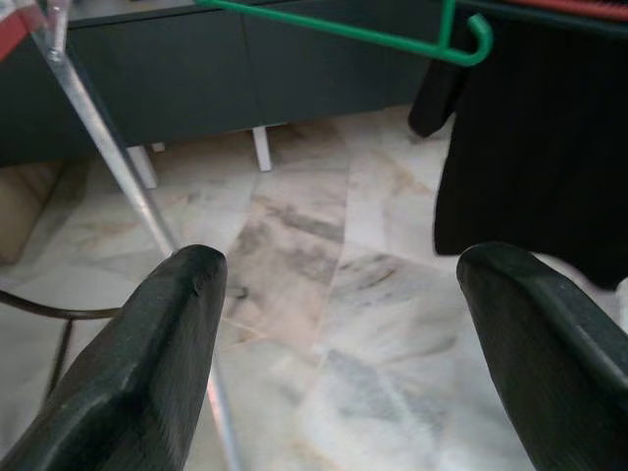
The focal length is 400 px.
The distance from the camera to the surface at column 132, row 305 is 6.9 centimetres.
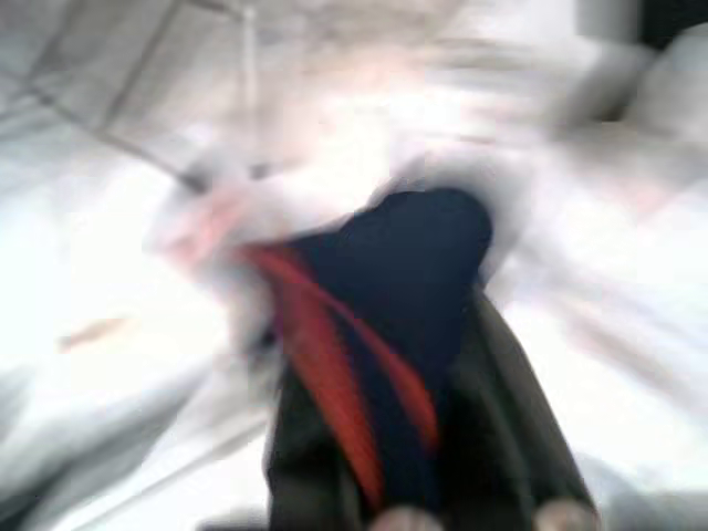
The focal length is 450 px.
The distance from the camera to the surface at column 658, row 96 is 89.5 centimetres.
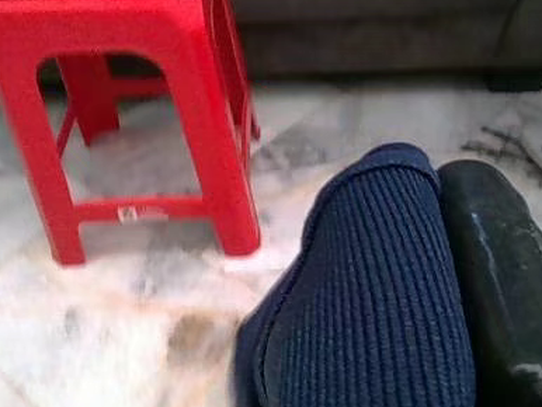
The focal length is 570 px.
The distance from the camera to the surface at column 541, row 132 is 104.4 centimetres.
